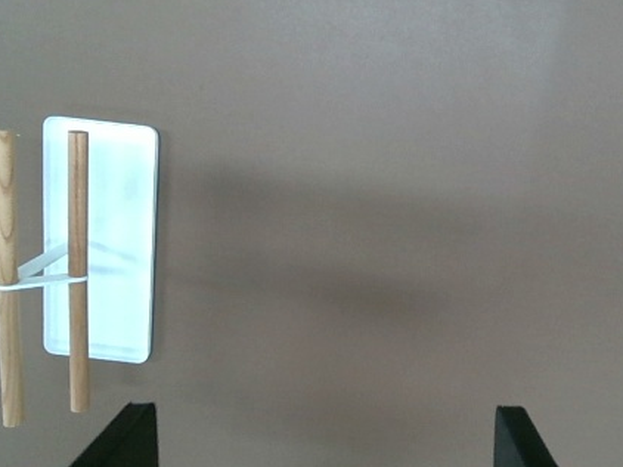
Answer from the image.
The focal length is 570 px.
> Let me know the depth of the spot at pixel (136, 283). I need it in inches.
The depth is 22.9 in.
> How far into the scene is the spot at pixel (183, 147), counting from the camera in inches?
Approximately 21.6 in.
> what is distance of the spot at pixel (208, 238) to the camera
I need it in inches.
Maybe 22.4 in.
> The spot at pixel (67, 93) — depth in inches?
About 21.6 in.
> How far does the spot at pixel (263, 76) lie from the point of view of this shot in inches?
Approximately 20.7 in.
